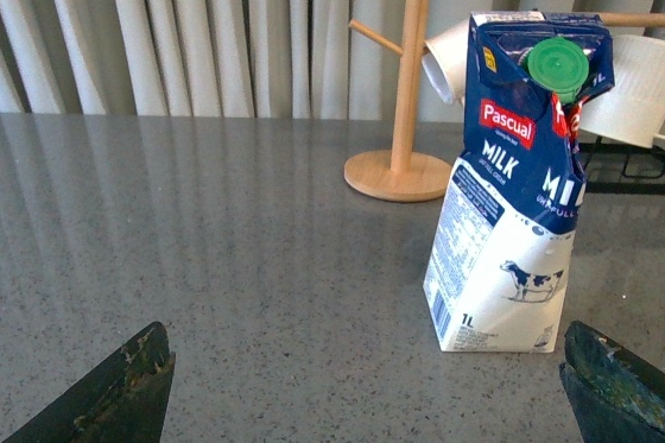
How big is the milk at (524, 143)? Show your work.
Real span ~ 19.8 cm
Endpoints: (488, 350), (547, 14)
Span in the image = sqrt((547 - 488)**2 + (350 - 14)**2) = 341 px
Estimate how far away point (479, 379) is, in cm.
28.7
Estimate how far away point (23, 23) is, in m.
0.696
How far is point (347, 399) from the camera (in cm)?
27.1
